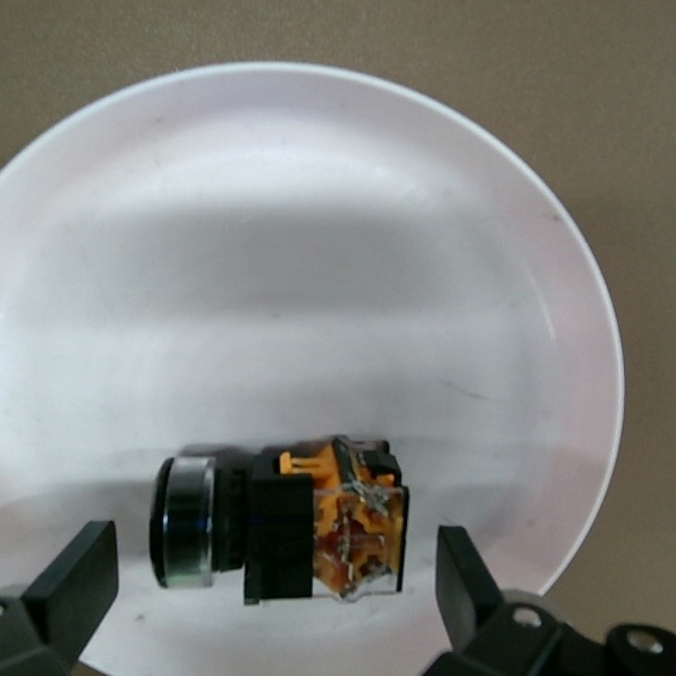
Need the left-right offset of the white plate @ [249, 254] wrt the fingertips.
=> left by 7mm
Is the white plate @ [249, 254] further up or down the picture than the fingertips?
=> up
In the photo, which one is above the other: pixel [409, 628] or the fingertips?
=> the fingertips
